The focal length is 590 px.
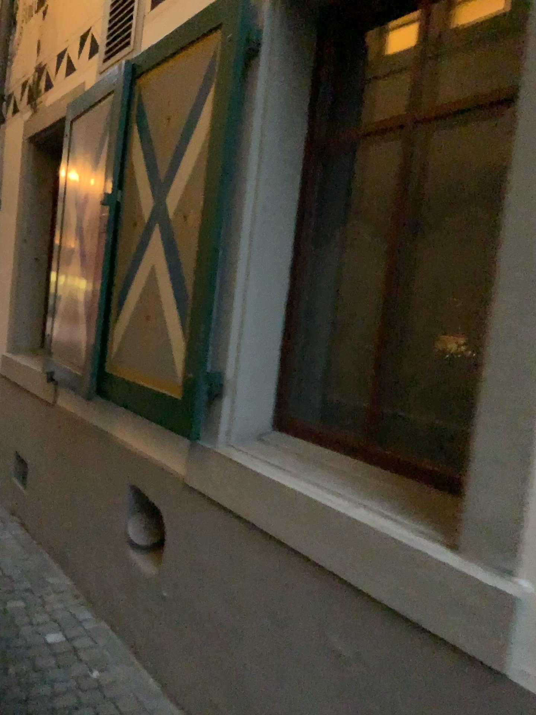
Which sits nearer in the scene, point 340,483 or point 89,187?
point 340,483

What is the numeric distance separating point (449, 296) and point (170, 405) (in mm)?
1071

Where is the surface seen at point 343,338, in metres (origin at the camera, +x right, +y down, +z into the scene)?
(0.24, -0.04, 1.90)

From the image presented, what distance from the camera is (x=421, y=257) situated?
167cm

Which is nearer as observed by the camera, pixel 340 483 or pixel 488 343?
pixel 488 343

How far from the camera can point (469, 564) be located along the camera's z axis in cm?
117

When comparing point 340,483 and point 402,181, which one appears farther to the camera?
point 402,181

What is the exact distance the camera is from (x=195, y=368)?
197 centimetres

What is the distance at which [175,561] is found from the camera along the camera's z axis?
7.00 feet

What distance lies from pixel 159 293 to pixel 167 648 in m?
1.29

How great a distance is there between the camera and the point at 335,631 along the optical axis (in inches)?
57.5

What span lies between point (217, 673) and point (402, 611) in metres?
0.85

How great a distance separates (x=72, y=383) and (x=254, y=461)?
1528 millimetres

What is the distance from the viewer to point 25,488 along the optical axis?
3.80 m

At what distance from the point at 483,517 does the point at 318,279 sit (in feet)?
3.84

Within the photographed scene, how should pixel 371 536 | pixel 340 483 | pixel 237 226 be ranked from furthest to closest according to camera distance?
pixel 237 226 > pixel 340 483 > pixel 371 536

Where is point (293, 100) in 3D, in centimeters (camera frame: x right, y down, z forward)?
(9, -84, 201)

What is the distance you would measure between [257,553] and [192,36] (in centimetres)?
183

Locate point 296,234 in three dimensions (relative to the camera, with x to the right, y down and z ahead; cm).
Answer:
(10, -41, 213)

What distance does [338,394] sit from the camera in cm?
189

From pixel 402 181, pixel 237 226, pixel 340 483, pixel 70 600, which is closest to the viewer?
pixel 340 483

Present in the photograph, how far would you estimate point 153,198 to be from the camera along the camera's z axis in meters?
2.34

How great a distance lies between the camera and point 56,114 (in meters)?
3.78
